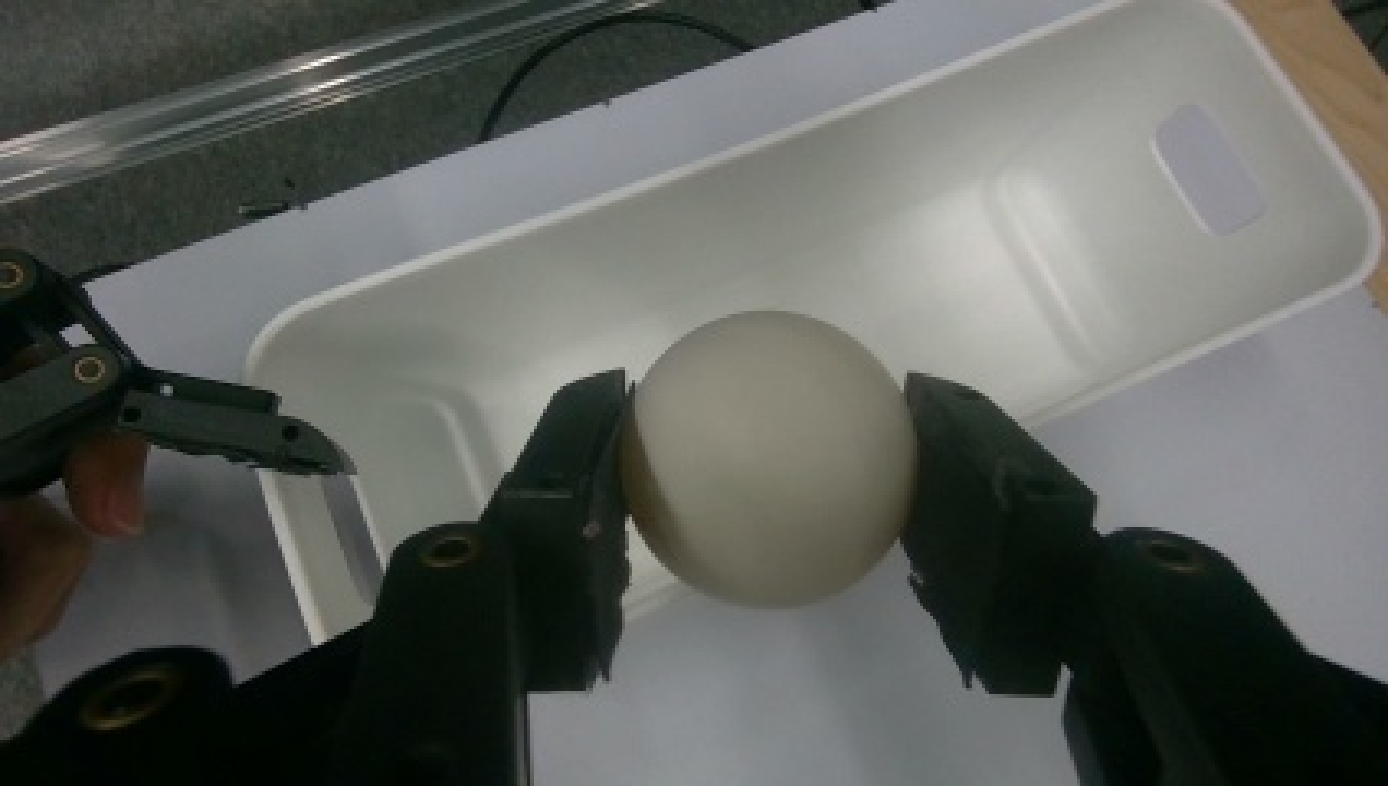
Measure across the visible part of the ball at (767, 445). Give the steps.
Physical size ≈ 4.0 cm
Opposite edges: (767, 312), (767, 604)
Size in pixels = 604 − 312 = 292 px
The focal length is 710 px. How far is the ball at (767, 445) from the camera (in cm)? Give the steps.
Distance from the camera = focal length × physical size / size in pixels = 710 × 4.0 / 292 = 9.7 cm
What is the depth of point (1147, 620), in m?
0.062
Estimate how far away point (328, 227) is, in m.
0.280
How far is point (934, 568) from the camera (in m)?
0.091
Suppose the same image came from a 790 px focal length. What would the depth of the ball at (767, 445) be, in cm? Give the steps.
Distance from the camera = focal length × physical size / size in pixels = 790 × 4.0 / 292 = 10.8 cm
